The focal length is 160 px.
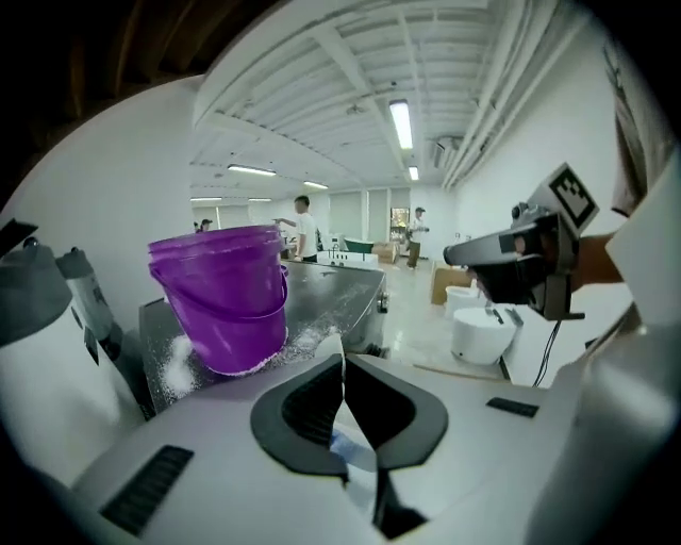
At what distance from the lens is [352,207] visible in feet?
16.12

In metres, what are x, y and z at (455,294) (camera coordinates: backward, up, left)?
(-1.853, -0.262, -1.539)

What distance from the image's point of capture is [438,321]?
193.7 cm

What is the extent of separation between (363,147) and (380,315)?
3.51 m

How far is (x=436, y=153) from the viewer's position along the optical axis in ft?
7.73

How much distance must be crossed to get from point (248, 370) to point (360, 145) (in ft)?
11.93

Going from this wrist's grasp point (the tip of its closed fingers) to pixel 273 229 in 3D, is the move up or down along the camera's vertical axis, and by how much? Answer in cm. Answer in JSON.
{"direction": "up", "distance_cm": 10.6}

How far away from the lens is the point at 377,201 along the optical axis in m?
4.83

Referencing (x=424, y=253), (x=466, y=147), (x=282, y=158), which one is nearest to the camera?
(x=466, y=147)

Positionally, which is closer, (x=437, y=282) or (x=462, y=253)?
(x=462, y=253)

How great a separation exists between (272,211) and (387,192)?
3634 mm

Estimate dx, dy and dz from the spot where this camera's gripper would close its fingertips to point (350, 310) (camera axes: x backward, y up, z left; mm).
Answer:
(-195, -16, -12)

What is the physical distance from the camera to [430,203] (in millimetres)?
4286

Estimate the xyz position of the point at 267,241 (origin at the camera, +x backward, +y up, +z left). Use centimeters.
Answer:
(-16.0, 3.6, 7.7)

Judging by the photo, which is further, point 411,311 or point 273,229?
point 411,311

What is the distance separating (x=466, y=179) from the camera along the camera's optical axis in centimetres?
284.3

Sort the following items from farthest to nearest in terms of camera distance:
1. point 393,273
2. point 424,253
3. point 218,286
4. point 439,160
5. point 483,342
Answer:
1. point 424,253
2. point 393,273
3. point 439,160
4. point 483,342
5. point 218,286

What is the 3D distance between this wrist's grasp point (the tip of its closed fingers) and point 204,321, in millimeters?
140

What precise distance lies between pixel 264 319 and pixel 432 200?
5.50 metres

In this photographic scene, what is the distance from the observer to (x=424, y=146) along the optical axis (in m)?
2.30

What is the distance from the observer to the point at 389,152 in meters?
2.84

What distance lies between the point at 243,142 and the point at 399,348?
389.2 cm

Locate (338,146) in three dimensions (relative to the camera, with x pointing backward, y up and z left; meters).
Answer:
(-2.678, 2.548, 0.023)

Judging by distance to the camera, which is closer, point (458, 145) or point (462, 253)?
point (462, 253)

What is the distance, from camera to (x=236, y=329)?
0.476 feet

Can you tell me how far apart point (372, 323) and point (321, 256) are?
319.0cm

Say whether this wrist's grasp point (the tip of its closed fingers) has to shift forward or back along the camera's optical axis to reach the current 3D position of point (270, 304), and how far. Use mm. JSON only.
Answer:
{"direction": "forward", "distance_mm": 68}
